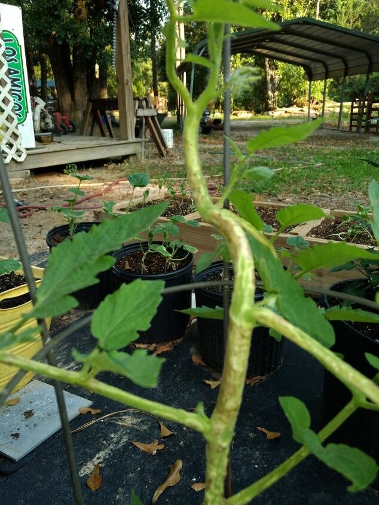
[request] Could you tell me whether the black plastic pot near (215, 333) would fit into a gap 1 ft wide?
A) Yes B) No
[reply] A
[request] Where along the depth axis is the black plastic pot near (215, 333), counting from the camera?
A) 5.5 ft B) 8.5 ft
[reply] A
